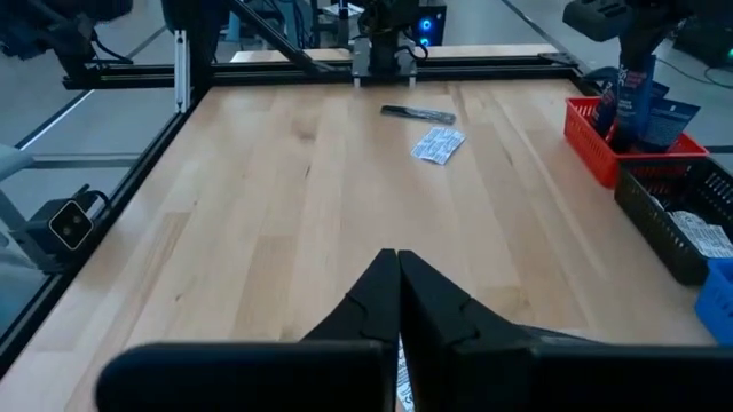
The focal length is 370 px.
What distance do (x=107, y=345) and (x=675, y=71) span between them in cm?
355.7

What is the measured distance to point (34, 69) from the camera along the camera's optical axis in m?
3.04

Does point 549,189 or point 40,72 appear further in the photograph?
point 40,72

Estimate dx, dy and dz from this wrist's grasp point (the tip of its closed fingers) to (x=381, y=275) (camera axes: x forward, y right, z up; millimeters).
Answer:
(-23, -6, 2)

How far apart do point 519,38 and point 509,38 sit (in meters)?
0.09

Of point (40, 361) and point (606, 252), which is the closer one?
point (40, 361)

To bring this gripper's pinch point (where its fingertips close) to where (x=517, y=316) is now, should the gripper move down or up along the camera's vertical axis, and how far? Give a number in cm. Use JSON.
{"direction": "down", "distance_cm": 8.7}

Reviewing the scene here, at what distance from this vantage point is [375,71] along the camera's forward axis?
2.348ft

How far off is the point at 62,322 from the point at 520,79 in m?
0.79

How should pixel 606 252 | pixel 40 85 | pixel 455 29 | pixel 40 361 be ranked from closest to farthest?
pixel 40 361 < pixel 606 252 < pixel 40 85 < pixel 455 29

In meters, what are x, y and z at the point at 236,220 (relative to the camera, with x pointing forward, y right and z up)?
(0.453, -0.156, -0.020)

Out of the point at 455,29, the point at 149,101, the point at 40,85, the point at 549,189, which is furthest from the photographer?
the point at 455,29

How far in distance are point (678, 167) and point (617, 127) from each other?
0.08 m

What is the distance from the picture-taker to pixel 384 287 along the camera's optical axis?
79mm

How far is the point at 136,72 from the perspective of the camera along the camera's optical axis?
74.9 cm

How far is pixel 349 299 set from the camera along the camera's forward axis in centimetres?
7.5

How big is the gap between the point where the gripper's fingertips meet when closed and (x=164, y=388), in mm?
80

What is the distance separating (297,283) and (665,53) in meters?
3.72

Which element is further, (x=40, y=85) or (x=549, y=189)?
(x=40, y=85)

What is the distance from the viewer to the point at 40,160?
6.755ft

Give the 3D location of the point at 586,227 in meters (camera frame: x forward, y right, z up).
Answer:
(0.430, 0.258, -0.027)

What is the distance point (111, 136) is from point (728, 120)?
3655 mm

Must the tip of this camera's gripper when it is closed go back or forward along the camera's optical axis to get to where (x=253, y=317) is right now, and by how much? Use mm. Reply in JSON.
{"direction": "forward", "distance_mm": 243}

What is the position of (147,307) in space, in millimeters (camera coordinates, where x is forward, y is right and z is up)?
(364, -214, -102)

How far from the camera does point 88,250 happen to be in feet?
1.38

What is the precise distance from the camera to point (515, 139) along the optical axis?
572 millimetres

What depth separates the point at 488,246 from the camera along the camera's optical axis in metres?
0.41
